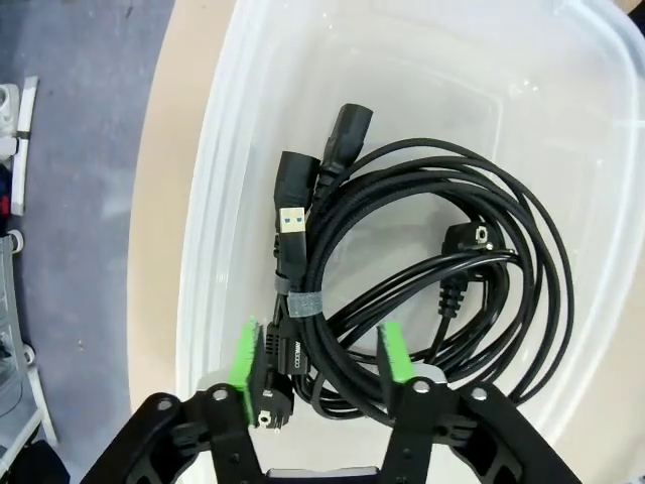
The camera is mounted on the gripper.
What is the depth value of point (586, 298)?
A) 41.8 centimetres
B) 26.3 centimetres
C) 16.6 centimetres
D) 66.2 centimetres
C) 16.6 centimetres

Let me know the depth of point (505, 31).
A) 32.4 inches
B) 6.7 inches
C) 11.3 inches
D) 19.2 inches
B) 6.7 inches

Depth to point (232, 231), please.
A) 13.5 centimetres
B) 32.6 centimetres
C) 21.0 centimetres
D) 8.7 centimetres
C) 21.0 centimetres

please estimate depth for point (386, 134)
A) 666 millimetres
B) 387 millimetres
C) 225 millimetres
C) 225 millimetres

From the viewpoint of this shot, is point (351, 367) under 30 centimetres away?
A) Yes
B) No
A) Yes

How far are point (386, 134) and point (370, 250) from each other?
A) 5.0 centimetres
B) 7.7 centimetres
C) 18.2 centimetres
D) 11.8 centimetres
B) 7.7 centimetres

